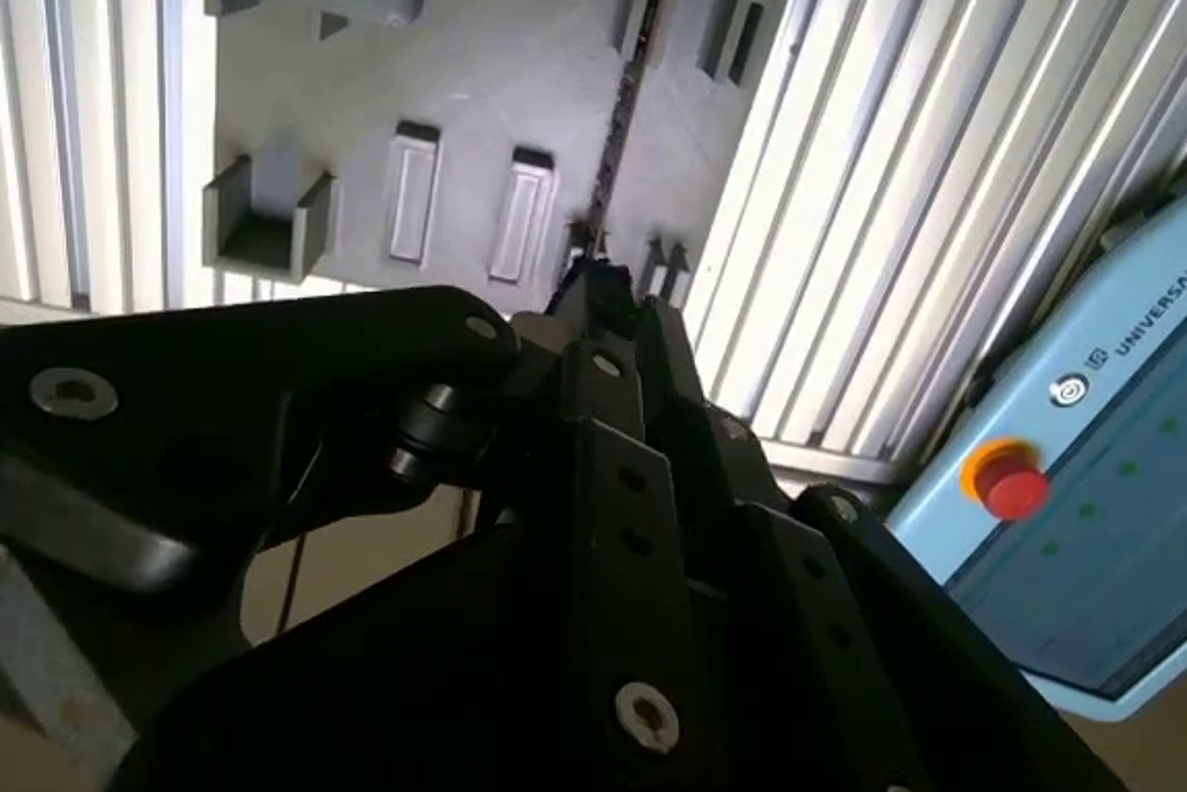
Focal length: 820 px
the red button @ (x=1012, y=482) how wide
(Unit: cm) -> It's about 2.8 centimeters across.
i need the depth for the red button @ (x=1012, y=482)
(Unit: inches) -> I'd say 14.3 inches.
